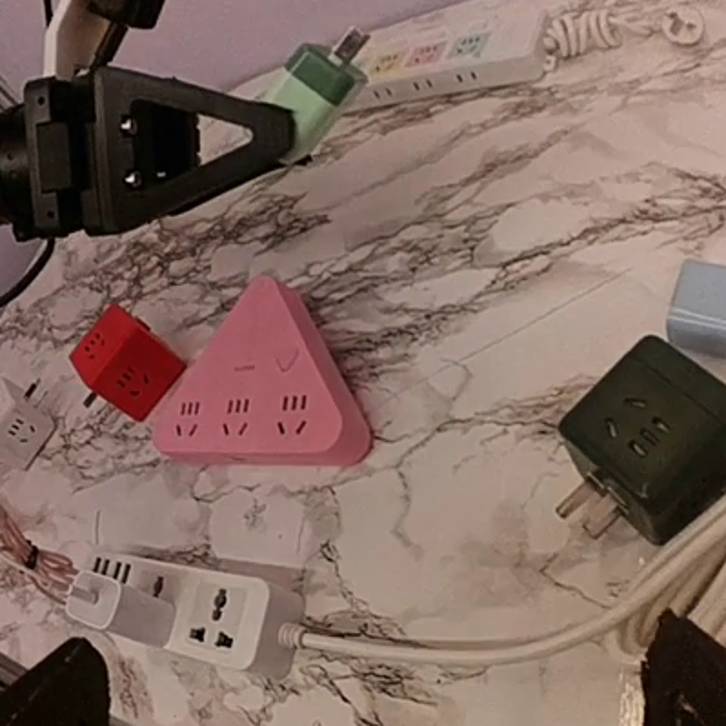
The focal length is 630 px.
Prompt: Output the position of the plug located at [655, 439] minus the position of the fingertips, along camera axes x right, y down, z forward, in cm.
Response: [10.6, -2.4, 11.9]

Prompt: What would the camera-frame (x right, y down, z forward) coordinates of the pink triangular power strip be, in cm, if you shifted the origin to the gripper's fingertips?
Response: [-5.9, -3.2, 26.6]

